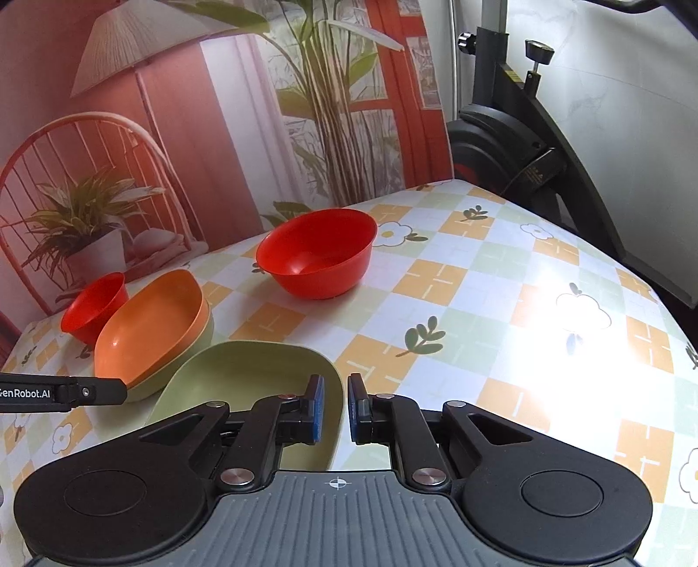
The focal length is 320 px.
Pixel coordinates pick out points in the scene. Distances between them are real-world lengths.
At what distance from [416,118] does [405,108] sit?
3.0 cm

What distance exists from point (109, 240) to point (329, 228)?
0.457 m

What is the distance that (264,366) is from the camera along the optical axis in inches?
9.67

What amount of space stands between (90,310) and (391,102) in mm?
610

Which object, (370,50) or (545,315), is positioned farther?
(370,50)

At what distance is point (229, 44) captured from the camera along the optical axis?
1.230 feet

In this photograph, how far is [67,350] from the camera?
14.47 inches

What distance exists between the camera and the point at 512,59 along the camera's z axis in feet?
1.400

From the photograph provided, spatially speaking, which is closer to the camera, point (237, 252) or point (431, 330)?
point (431, 330)

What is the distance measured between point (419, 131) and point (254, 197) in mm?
334

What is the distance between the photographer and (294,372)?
0.765 feet

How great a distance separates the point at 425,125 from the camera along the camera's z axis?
539 millimetres

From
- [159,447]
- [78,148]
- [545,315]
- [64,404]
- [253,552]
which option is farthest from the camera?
[78,148]

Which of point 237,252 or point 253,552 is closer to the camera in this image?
point 253,552

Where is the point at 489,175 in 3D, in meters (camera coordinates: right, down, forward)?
(0.342, -0.286, 0.620)

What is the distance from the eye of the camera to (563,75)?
511 mm

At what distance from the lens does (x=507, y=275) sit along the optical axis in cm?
28.5

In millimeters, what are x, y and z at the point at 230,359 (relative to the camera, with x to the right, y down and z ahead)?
(-85, 44, 254)

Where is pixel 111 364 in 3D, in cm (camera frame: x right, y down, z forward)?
(-24.7, 6.7, 29.6)

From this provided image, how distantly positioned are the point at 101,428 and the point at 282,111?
53.0 centimetres

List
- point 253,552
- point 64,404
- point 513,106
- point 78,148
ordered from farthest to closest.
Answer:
point 513,106, point 78,148, point 64,404, point 253,552

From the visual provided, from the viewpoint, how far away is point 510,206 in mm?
390

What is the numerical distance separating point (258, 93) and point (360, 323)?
16.88 inches
